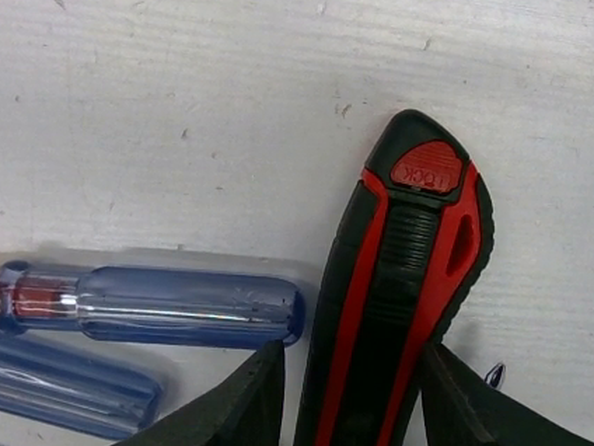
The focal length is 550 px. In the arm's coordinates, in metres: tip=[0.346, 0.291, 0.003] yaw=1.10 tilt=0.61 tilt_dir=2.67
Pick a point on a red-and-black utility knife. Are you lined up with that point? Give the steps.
Red-and-black utility knife: pixel (412, 246)
Spot straight below the gripper: (351, 361)
Offset right in the image ≈ 0.016 m
Offset up in the image ≈ 0.033 m
Image right, in the arm's axes = (cos(yaw), sin(yaw)) = (cos(1.10), sin(1.10)) = (0.454, 0.891)
Image up, in the arm's axes = (-sin(yaw), cos(yaw)) = (-0.891, 0.454)
Move = offset right · image right + offset up · image up = 0.016 · (0.454, 0.891) + 0.033 · (-0.891, 0.454) = (-0.022, 0.029) m
Target = tip + move = (0.346, 0.291) + (-0.022, 0.029) = (0.324, 0.320) m
Distance to move = √((-0.022)² + 0.029²) = 0.036 m
Lined up (within 0.02 m)? 0.036 ≥ 0.02, so no
